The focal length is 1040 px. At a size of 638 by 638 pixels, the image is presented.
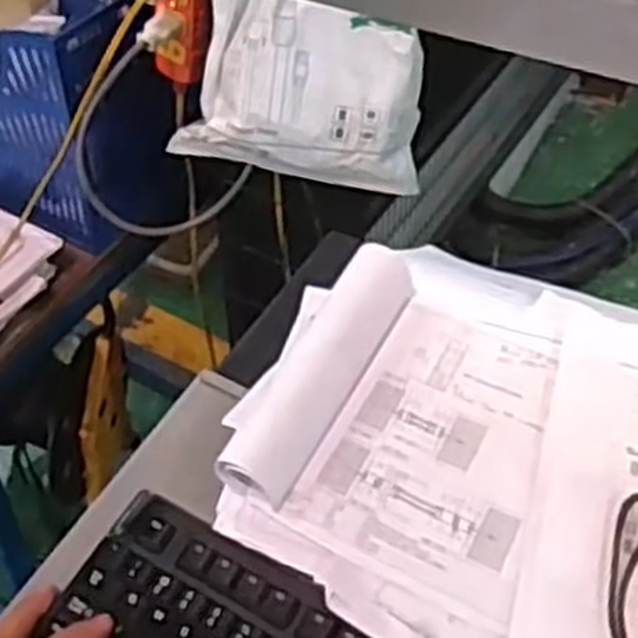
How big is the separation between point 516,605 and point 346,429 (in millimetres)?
148

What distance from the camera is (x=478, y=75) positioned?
6.318 ft

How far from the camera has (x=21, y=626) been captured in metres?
0.618

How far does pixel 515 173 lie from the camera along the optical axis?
8.666ft

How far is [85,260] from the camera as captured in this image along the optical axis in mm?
1305

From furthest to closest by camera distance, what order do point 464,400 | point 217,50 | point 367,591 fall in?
1. point 217,50
2. point 464,400
3. point 367,591

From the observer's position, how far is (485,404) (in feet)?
2.362

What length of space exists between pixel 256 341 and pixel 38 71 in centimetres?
50.8

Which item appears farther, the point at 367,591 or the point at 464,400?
the point at 464,400

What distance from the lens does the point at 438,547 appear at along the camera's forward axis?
0.647 meters

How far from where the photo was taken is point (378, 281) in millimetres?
759

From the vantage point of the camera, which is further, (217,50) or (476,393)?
(217,50)

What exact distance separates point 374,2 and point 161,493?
34.6cm

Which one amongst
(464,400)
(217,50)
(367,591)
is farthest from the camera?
(217,50)

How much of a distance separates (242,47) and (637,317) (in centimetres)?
40.3

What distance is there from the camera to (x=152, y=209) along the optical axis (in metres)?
1.325

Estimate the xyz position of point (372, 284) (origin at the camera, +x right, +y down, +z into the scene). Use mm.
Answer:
(37, -26, 754)

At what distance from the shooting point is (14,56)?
1.110m

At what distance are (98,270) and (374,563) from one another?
0.797m

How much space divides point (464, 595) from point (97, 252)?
811mm

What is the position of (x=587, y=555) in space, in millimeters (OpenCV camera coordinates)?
(152, 135, 640)

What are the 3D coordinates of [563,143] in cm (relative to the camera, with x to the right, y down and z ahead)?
(62.0, -45.6, 275.4)

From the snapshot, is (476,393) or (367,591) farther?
(476,393)
